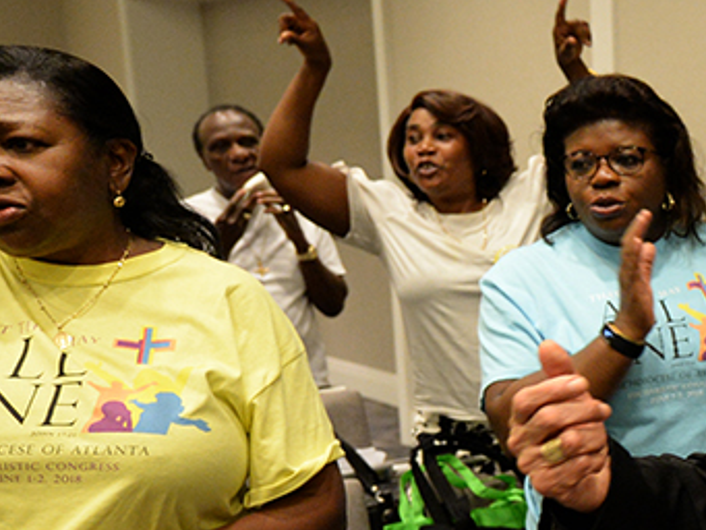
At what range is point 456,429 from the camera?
89.7 inches

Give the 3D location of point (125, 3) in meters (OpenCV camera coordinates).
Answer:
(-1.49, -1.73, 7.56)

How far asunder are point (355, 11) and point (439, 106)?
149 inches

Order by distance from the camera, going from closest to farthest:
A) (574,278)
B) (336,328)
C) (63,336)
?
(63,336) < (574,278) < (336,328)

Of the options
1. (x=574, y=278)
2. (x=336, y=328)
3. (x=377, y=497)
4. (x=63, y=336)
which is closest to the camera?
(x=63, y=336)

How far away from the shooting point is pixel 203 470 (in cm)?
135

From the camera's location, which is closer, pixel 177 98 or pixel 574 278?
pixel 574 278

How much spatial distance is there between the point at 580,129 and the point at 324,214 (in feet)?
3.37

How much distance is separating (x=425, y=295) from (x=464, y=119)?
446 millimetres

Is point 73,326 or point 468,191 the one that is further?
point 468,191

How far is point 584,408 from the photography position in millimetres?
1031

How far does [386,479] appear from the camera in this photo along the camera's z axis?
2.66m

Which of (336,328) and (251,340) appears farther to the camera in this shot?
(336,328)

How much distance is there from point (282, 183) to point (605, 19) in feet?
6.10

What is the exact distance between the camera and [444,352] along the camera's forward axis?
2.41m

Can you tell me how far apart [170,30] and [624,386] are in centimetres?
647

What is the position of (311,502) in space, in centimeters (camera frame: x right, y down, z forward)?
(-5, 32, 144)

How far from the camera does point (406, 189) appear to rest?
2.78m

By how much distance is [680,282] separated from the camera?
176cm

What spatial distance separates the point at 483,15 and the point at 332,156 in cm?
207

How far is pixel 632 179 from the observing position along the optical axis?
1.81 m

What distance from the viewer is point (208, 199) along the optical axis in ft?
12.3

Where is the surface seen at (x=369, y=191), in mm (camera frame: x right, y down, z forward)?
(46, -180, 2713)
